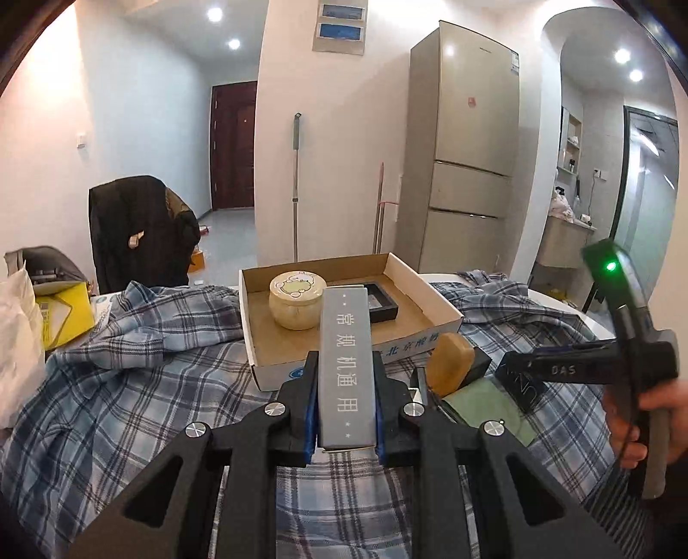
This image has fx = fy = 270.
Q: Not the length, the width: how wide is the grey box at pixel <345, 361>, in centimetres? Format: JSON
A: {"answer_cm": 1.9}
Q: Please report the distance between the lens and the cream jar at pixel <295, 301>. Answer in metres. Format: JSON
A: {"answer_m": 0.289}
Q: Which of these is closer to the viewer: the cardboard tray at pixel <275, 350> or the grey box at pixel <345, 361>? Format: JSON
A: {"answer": "grey box"}
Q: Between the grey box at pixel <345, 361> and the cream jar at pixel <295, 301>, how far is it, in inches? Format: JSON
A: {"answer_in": 8.1}
